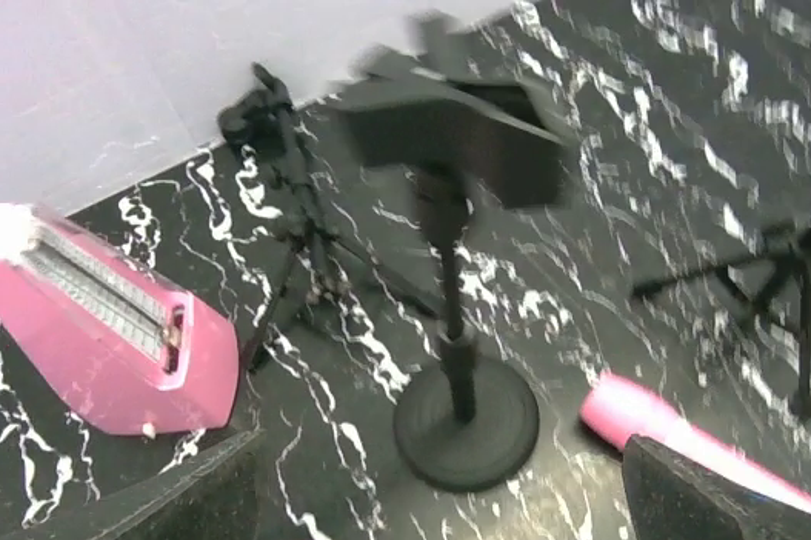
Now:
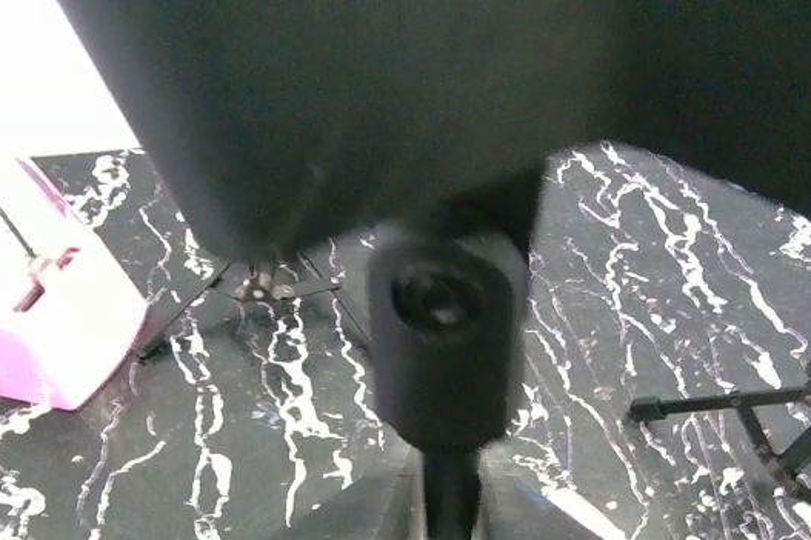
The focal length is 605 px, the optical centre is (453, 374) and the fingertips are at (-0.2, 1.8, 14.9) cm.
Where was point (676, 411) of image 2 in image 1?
[668, 282]
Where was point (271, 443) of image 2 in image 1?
[378, 403]
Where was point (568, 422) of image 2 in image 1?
[589, 316]
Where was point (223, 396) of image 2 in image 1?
[326, 378]
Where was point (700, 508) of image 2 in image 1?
[703, 355]
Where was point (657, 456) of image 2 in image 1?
[662, 323]
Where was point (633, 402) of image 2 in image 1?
[633, 284]
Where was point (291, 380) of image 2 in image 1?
[371, 350]
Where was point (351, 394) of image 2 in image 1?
[420, 347]
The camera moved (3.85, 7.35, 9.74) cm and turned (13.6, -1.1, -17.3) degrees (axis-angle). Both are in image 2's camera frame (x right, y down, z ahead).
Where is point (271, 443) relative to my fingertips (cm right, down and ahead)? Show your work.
Match in image 1: (378, 403)
Lens distortion: small
Corrected for the turn = (378, 403) rotated by (-13.6, 1.1, 17.3) degrees = (360, 526)
Parallax in x = 360 − 271 = 89 px
Pixels from centre = 360 − 453 = -93 px
Depth = (focal length × move right − pixels from centre × move ahead) ÷ parallax = (605 × 3.85 − (-93) × 9.74) ÷ 89 = (2329.25 − (-905.82)) ÷ 89 = 3235.07 ÷ 89 = 36.3 cm
Right of the camera = (x − centre x) × depth ÷ focal length = (271 − 453) × 36.3 ÷ 605 = -10.9 cm
Down from the camera = (y − centre y) × depth ÷ focal length = (443 − 374) × 36.3 ÷ 605 = 4.1 cm
From the fingertips = (right, down, depth) − fingertips = (-10.9, 4.1, 36.3) − (-0.2, 1.8, 14.9) = (-10.7, 2.3, 21.4) cm
If I closed now, would that point be between the fingertips? no
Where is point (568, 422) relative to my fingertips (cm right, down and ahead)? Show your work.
Match in image 1: (589, 316)
Lens distortion: small
Corrected for the turn = (589, 316) rotated by (-13.6, 1.1, 17.3) degrees = (593, 504)
Parallax in y = 504 − 422 = 82 px
Pixels from centre = 504 − 374 = 130 px
Depth = (focal length × move down − pixels from centre × move ahead) ÷ parallax = (605 × 7.35 − 130 × 9.74) ÷ 82 = (4446.75 − 1266.2) ÷ 82 = 3180.55 ÷ 82 = 38.8 cm
Right of the camera = (x − centre x) × depth ÷ focal length = (568 − 453) × 38.8 ÷ 605 = 7.4 cm
Down from the camera = (y − centre y) × depth ÷ focal length = (422 − 374) × 38.8 ÷ 605 = 3.1 cm
From the fingertips = (right, down, depth) − fingertips = (7.4, 3.1, 38.8) − (-0.2, 1.8, 14.9) = (7.6, 1.3, 23.9) cm
If I closed now, would that point be between the fingertips? no
